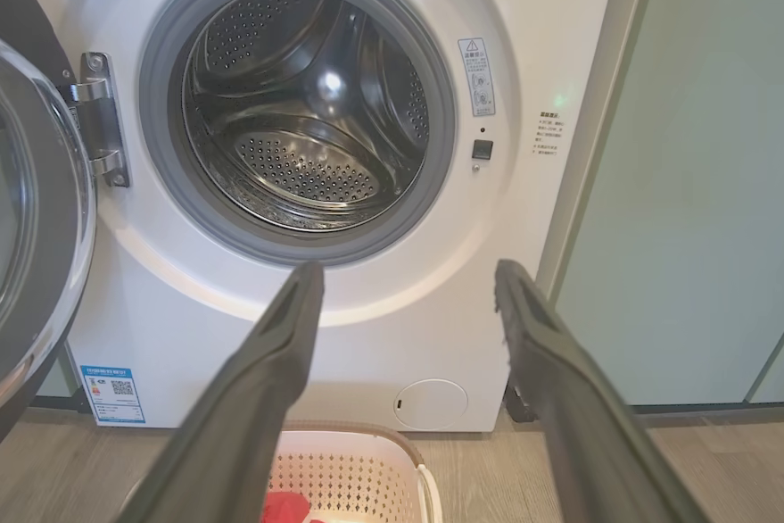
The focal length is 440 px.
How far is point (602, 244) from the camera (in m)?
0.561
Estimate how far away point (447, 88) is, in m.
0.466
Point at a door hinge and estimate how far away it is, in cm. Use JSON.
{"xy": [89, 95], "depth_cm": 42.4}
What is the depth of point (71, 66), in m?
0.424
